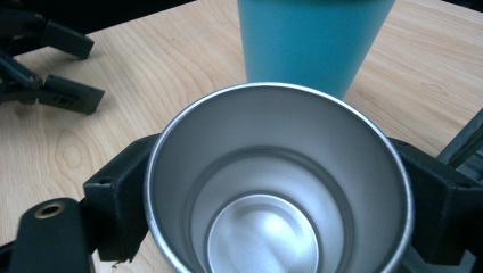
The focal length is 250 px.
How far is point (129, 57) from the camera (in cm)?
26.8
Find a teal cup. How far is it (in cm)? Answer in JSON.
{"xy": [308, 36], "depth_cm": 10.7}
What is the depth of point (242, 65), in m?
0.251
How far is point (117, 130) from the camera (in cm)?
19.9
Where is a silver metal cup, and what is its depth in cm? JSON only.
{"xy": [277, 190], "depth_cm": 11.3}
